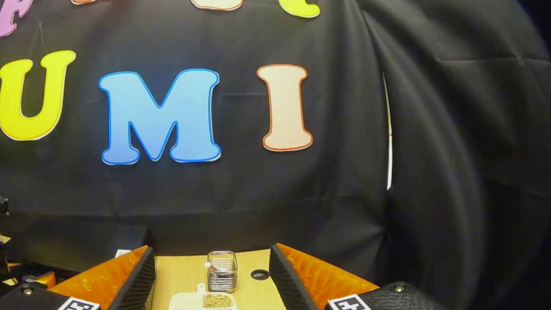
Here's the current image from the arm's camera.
how far away is the surface at (x=370, y=254) from the camera in this shot
Report lengths in centimeters.

About 75.4 centimetres.

how far away is the surface at (x=155, y=236) from the camera in this shot
Report lengths in centimeters.

About 59.7 centimetres.

how far away is the surface at (x=362, y=192) from the camera in this shot
Report lengths in centimeters.

About 75.1 centimetres.

how far away is the surface at (x=221, y=15) from the camera in this shot
Report lengths in centimeters.

About 58.1 centimetres.

how far away is the surface at (x=287, y=210) from the camera in this shot
Report lengths in centimeters.

About 74.3 centimetres.

